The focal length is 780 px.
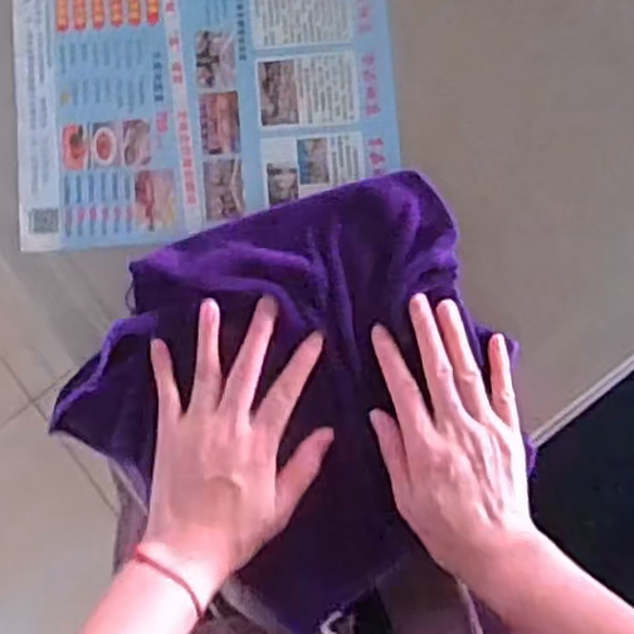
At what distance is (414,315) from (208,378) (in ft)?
0.487

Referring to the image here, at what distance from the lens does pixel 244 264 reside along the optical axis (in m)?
0.555

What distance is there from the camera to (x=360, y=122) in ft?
1.839

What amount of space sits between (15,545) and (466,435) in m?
1.103

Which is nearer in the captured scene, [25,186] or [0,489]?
[25,186]

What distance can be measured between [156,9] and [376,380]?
31.5 centimetres

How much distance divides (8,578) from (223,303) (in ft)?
3.483

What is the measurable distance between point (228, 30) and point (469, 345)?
0.940 ft

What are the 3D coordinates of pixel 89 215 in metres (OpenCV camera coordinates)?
(-0.166, -0.075, 0.568)

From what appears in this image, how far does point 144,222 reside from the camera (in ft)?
1.866

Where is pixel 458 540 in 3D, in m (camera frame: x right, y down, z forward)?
(0.089, 0.133, 0.531)

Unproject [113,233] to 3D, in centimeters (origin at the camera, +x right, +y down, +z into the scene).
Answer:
(-14.8, -6.3, 56.9)

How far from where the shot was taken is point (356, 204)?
0.552 m

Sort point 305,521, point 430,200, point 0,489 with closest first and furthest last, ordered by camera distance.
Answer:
point 430,200
point 305,521
point 0,489

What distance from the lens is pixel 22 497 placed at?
1408mm

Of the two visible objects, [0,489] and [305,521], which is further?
[0,489]

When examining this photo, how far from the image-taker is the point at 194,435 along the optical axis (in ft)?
1.828

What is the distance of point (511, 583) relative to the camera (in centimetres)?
52.0

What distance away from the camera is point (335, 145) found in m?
0.563

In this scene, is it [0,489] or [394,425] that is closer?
[394,425]

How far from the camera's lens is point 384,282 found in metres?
0.557

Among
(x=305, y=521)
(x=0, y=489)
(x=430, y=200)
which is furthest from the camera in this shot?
(x=0, y=489)

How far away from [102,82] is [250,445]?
0.281 meters
